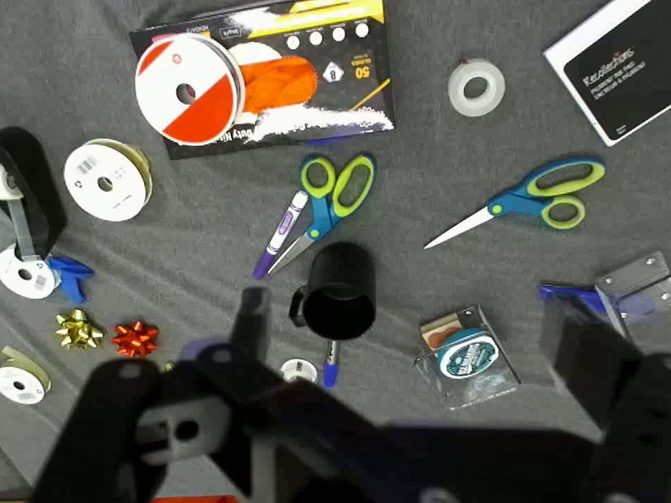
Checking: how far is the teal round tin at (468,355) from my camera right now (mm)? ~685 mm.
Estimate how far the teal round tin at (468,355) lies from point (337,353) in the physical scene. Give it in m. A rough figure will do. ~0.18 m.
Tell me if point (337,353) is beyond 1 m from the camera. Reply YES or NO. NO.
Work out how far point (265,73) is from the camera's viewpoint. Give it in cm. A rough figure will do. ~49 cm.
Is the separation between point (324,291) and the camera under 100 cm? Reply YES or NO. YES.
